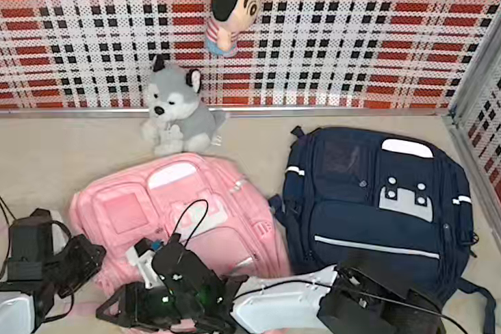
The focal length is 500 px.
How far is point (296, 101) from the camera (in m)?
1.285
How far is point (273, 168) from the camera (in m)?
1.130
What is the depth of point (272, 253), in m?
0.953
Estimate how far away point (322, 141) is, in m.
1.109
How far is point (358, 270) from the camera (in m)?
0.548
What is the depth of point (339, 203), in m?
1.013
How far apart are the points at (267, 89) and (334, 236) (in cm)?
45.9
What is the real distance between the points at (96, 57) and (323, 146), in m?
0.559
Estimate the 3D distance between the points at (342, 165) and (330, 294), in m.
0.562
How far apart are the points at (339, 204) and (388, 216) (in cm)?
10.2
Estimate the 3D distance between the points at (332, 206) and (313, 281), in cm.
45.3
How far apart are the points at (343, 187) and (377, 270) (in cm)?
49.9
